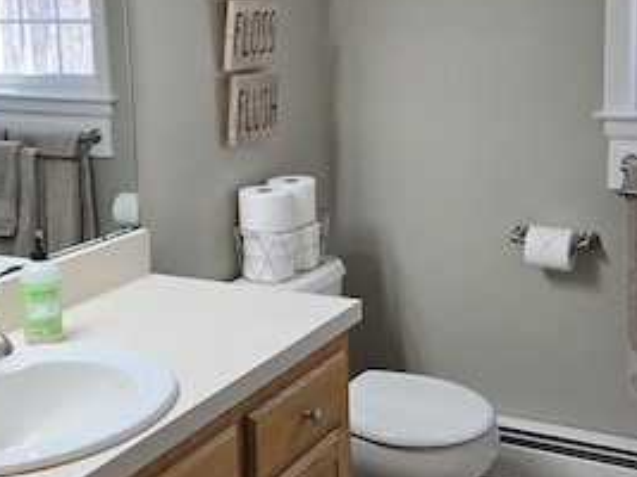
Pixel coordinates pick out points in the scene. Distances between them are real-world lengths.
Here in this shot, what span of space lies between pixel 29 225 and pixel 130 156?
34 centimetres

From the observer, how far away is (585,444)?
2821 mm

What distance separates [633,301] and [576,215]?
29cm

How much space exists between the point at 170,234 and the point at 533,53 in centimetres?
112

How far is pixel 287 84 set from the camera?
9.26 feet

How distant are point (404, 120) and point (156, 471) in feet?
5.53

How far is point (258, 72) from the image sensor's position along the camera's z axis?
8.72ft

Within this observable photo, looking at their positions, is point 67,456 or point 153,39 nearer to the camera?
point 67,456

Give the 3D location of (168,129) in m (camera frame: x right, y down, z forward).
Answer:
(-0.36, -0.26, 2.37)

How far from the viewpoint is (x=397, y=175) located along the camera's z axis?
298 centimetres

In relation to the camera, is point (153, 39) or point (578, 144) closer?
point (153, 39)

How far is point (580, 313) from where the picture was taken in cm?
282

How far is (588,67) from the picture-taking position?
2633mm

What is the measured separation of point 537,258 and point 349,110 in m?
0.74

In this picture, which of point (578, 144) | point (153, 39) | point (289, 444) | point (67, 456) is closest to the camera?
point (67, 456)

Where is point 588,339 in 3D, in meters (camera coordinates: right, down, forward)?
(0.77, 0.29, 2.82)

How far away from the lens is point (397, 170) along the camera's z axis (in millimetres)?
2975

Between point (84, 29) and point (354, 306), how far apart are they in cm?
82

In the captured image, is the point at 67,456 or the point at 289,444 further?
the point at 289,444

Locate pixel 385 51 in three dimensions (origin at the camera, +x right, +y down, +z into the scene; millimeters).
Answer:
(201, -562, 2907)

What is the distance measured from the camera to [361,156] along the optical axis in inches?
119

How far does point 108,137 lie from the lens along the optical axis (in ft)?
7.12

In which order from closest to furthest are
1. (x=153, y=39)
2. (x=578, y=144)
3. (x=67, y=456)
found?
(x=67, y=456) < (x=153, y=39) < (x=578, y=144)
